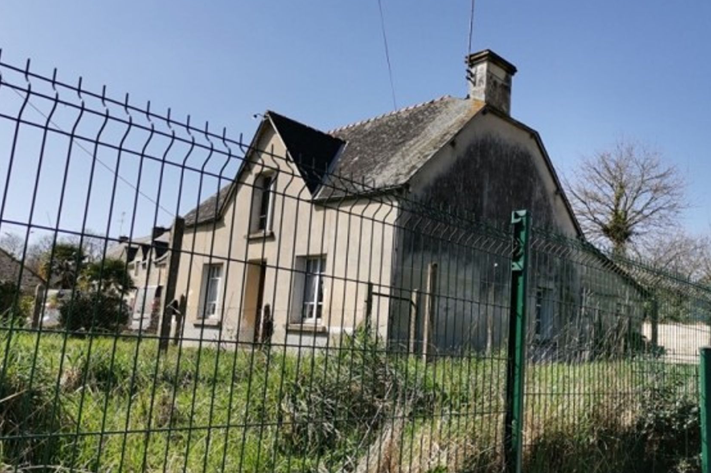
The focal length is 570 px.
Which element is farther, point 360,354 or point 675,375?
point 675,375

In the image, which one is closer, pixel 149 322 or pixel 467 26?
pixel 149 322

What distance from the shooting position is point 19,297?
7.61 feet

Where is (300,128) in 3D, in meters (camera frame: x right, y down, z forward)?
(-1.50, -2.93, 15.46)

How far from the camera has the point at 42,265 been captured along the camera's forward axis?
4124 mm

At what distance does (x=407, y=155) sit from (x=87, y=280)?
34.2ft

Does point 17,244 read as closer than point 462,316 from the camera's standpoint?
Yes

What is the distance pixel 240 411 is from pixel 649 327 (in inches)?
148

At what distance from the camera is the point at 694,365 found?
530 cm

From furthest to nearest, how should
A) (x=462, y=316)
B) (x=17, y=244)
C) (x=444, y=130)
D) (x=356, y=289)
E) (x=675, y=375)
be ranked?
(x=444, y=130)
(x=675, y=375)
(x=462, y=316)
(x=356, y=289)
(x=17, y=244)

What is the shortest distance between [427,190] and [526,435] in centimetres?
906

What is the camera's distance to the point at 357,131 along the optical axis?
16.8 m

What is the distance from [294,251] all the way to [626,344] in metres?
3.52

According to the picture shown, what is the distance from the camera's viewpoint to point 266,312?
395cm

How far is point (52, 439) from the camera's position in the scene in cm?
347

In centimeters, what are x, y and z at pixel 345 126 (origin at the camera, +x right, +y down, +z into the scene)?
(-30, -347, 1788)

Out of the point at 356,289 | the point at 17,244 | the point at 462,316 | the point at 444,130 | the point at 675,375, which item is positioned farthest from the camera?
the point at 444,130

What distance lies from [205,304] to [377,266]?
746cm

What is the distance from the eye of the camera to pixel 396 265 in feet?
12.8

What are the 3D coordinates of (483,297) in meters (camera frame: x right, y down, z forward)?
(0.90, 0.42, 3.94)

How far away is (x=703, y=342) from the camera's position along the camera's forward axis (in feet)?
17.9

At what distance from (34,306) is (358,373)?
240cm

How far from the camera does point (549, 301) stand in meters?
4.38
